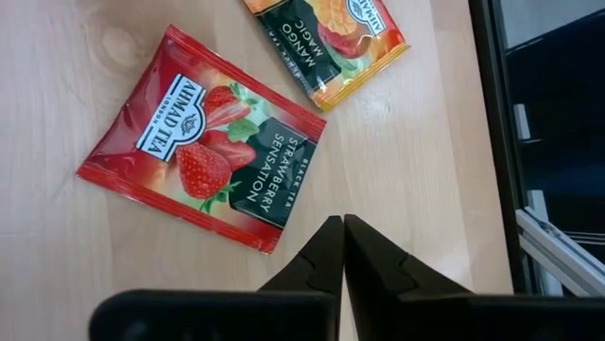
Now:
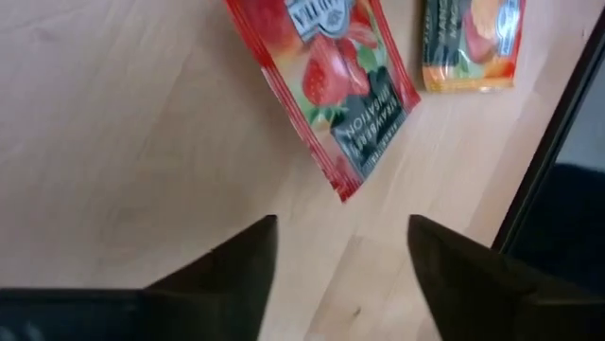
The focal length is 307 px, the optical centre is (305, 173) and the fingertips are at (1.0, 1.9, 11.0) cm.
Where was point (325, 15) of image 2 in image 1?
[178, 129]
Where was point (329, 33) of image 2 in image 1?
[188, 140]
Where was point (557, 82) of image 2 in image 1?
[457, 8]
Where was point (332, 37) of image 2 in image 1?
[193, 140]
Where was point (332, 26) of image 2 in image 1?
[189, 133]
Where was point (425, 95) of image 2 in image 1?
[327, 113]
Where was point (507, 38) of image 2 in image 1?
[372, 18]
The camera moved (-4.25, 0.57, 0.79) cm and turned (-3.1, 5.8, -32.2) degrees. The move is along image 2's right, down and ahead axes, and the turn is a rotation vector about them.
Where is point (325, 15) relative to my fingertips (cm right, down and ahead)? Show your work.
In image 1: (178, 129)
Lens distortion: small
Without the rotation = (178, 129) rotated by (3.1, -5.8, 32.2) degrees = (190, 37)
Parallax in x = 190 − 325 = -135 px
Pixels from centre = 190 − 305 = -115 px
Depth = (focal length × move right − pixels from centre × move ahead) / parallax = (307 × (-4.25) − (-115) × 0.79) / (-135) = (-1304.75 − (-90.85)) / (-135) = -1213.9 / (-135) = 9.0 cm
Right of the camera = (x − centre x) × depth / focal length = (325 − 305) × 9.0 / 307 = 0.6 cm
Down from the camera = (y − centre y) × depth / focal length = (15 − 173) × 9.0 / 307 = -4.6 cm
From the fingertips = (right, down, depth) − fingertips = (0.6, -4.6, 9.0) − (1.0, 1.9, 11.0) = (-0.4, -6.5, -2.0) cm
Between the fingers? no
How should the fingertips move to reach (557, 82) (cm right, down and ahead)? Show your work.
In image 1: (457, 8)
Lens distortion: small
Without the rotation = (457, 8) rotated by (3.1, -5.8, 32.2) degrees = (490, 93)
Parallax in x = 490 − 557 = -67 px
Pixels from centre = 490 − 305 = 185 px
Depth = (focal length × move right − pixels from centre × move ahead) / parallax = (307 × (-4.25) − 185 × 0.79) / (-67) = (-1304.75 − 146.15) / (-67) = -1450.9 / (-67) = 21.7 cm
Right of the camera ≈ 18.1 cm
Down from the camera ≈ -6.5 cm
From the fingertips = (right, down, depth) − fingertips = (18.1, -6.5, 21.7) − (1.0, 1.9, 11.0) = (17.1, -8.4, 10.7) cm
Between the fingers? no
